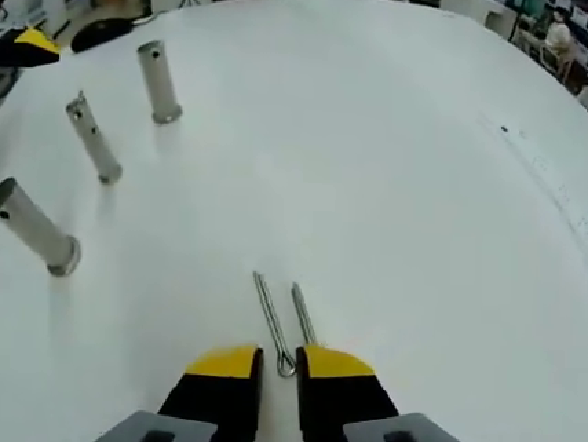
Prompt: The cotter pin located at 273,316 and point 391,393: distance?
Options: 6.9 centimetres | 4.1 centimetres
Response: 6.9 centimetres

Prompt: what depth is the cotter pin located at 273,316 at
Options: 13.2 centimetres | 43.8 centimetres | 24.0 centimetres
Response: 13.2 centimetres

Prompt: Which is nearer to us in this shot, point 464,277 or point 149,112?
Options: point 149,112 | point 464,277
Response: point 464,277

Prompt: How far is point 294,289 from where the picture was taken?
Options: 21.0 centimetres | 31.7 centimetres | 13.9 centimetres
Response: 13.9 centimetres

